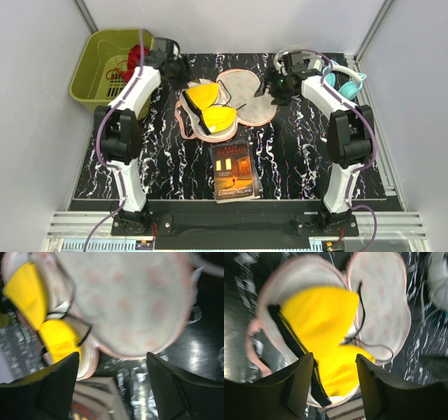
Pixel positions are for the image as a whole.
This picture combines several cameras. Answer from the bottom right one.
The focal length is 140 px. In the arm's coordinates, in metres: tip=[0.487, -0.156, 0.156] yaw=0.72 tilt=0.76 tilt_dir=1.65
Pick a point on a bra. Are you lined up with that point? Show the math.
Bra: at (323, 318)
Going straight down, the gripper lands at: (306, 333)
Error right in the image ≈ 0.034 m
Error up in the image ≈ 0.023 m
Image right, in the arm's axes = (cos(yaw), sin(yaw)) = (cos(0.72), sin(0.72)) = (0.752, 0.659)
Image up, in the arm's axes = (-sin(yaw), cos(yaw)) = (-0.659, 0.752)
Move = error right × image right + error up × image up = 0.034 × (0.752, 0.659) + 0.023 × (-0.659, 0.752) = (0.010, 0.040) m
New position = tip + move = (0.487, -0.156) + (0.010, 0.040) = (0.497, -0.116) m
Distance to move = √(0.010² + 0.040²) = 0.041 m
Lined up (within 0.02 m)? 0.041 ≥ 0.02, so no
